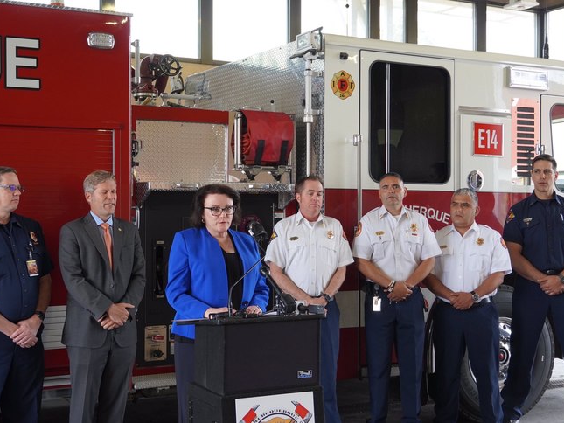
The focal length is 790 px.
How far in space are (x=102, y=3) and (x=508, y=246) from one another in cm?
880

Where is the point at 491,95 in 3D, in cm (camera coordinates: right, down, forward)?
(159, -88, 598)

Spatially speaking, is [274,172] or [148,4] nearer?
[274,172]

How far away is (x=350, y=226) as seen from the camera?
5.52 metres

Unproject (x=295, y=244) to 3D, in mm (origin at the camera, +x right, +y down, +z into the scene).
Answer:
(85, 214, 5120)

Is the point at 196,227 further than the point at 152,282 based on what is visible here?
No

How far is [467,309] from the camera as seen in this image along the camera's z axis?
5.48m

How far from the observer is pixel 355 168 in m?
5.50

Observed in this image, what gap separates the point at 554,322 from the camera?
18.4 feet

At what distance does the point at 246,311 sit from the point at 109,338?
1.21 m

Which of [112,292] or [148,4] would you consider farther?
[148,4]

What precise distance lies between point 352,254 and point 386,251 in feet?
0.75

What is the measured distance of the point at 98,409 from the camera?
452cm

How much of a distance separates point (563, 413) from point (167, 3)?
30.7ft

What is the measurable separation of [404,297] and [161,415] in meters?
2.43

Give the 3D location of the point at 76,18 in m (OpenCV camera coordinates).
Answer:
(-1.21, -1.13, 4.60)

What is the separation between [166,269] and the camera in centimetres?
516

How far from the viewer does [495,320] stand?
217 inches

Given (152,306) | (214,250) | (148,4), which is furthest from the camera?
(148,4)

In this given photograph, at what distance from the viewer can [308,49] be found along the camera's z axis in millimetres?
5356

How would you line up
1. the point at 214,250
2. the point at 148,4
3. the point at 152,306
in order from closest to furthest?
1. the point at 214,250
2. the point at 152,306
3. the point at 148,4

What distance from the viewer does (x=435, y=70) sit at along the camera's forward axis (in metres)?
5.78

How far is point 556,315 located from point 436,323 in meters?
0.84
